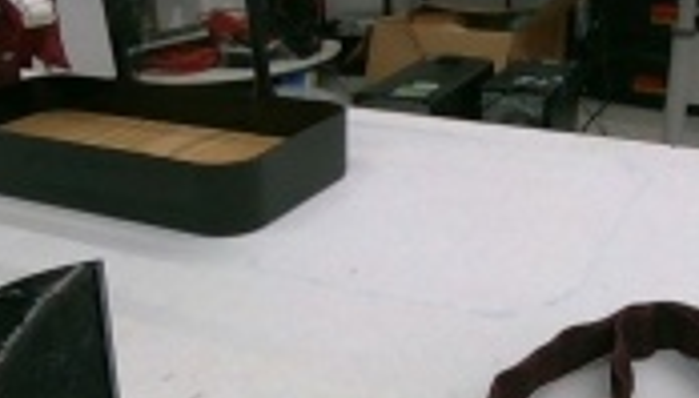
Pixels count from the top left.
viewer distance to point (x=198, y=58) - 115.7 inches
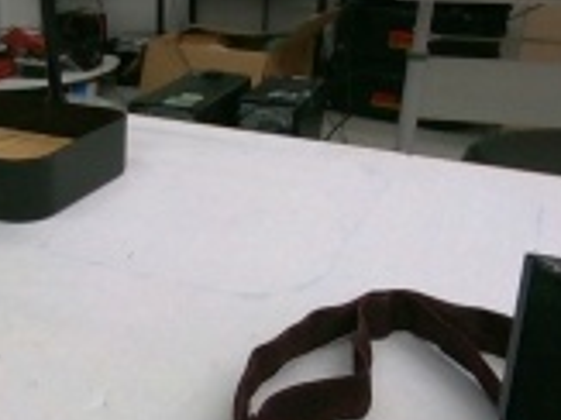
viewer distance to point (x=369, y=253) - 12.8 inches
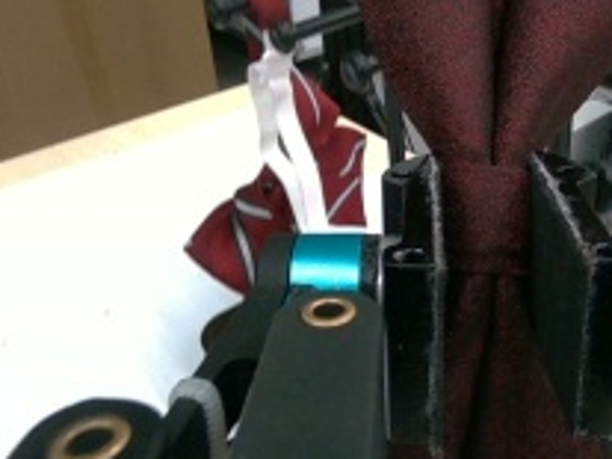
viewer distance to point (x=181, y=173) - 21.2 inches
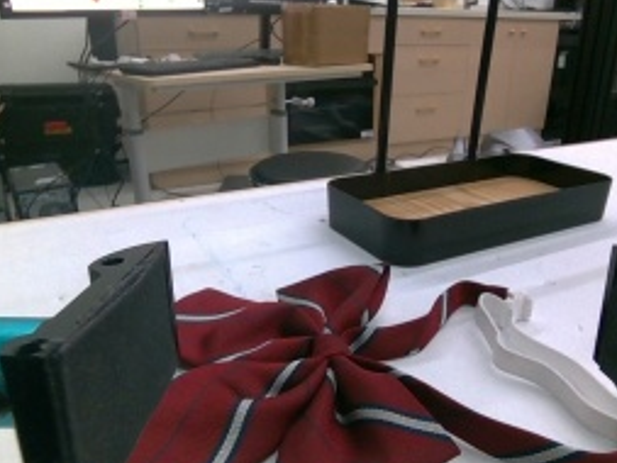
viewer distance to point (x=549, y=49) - 125.9 inches
